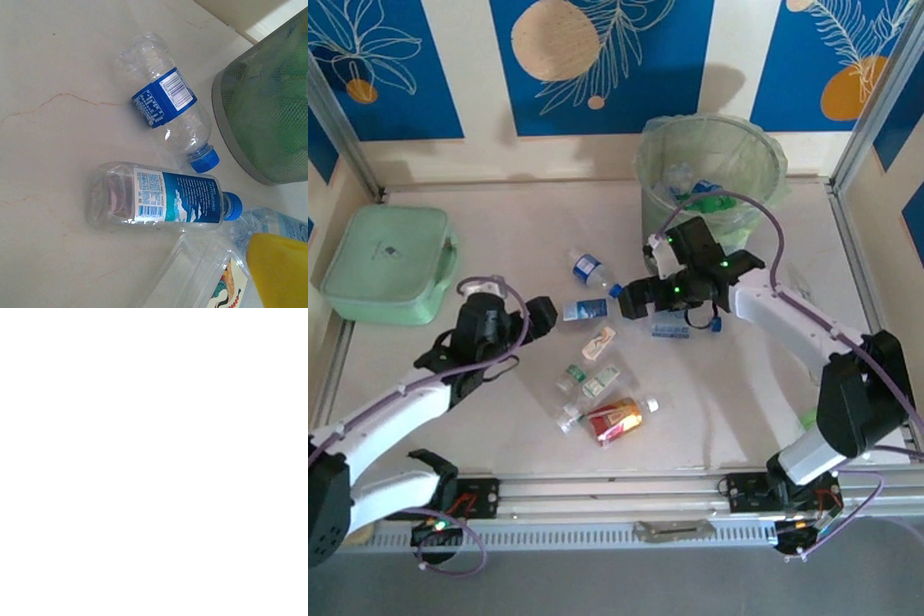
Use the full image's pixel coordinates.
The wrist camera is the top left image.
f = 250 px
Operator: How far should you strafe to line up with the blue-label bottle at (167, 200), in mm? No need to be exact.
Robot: Right 39 mm.
